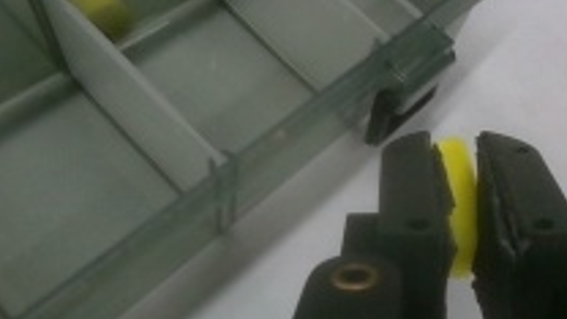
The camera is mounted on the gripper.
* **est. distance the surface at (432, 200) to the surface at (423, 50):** 3 inches
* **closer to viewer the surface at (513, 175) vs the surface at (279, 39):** the surface at (513, 175)
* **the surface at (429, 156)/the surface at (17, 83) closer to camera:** the surface at (429, 156)
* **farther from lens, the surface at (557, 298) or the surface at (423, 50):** the surface at (423, 50)
